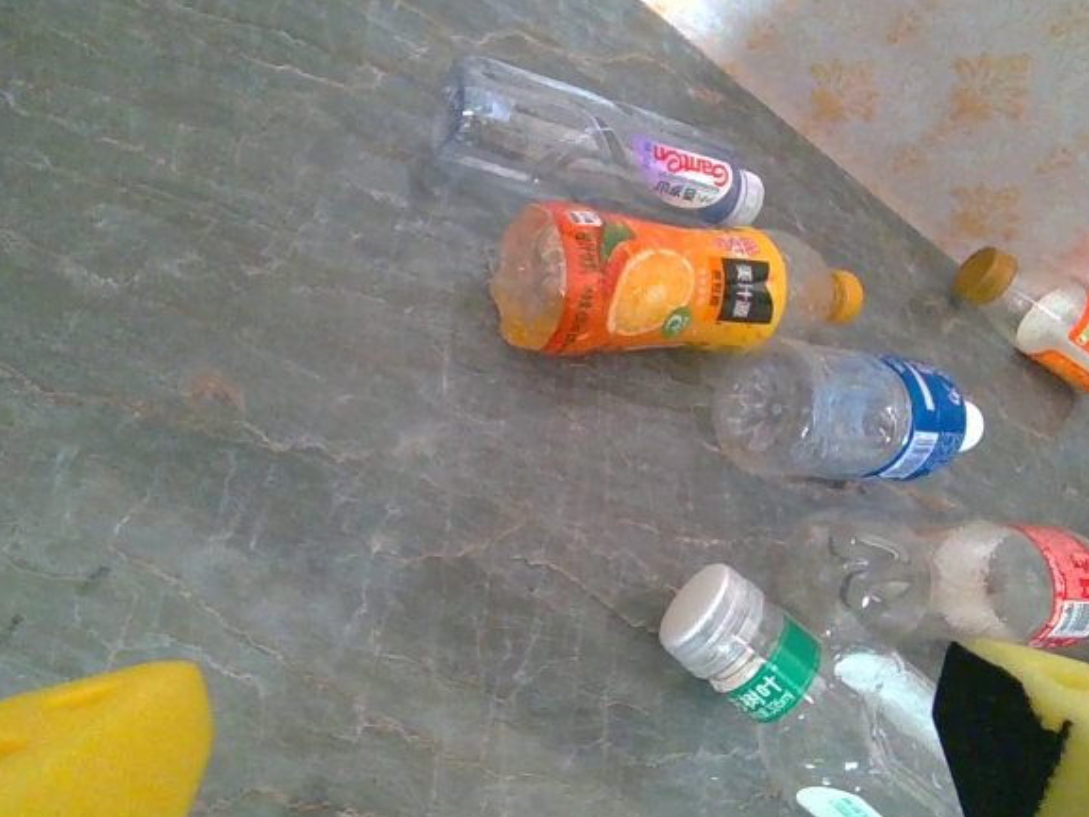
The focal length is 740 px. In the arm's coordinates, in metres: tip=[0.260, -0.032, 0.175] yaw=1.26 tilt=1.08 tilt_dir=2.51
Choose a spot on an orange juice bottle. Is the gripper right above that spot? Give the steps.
Orange juice bottle: pixel (589, 282)
Going straight down, the gripper lands at: (296, 776)
Gap right in the picture: about 0.070 m
Gap up in the picture: about 0.173 m
Picture right, in the arm's axes = (cos(yaw), sin(yaw)) = (cos(1.26), sin(1.26)) = (0.306, 0.952)
Picture up, in the arm's axes = (-sin(yaw), cos(yaw)) = (-0.952, 0.306)
Move = gap right * picture right + gap up * picture up = 0.070 * (0.306, 0.952) + 0.173 * (-0.952, 0.306) = (-0.143, 0.120) m
New position = tip + move = (0.260, -0.032) + (-0.143, 0.120) = (0.117, 0.088) m
Distance to move = sqrt((-0.143)^2 + 0.120^2) = 0.187 m
Lined up (within 0.02 m)? 0.187 >= 0.02, so no
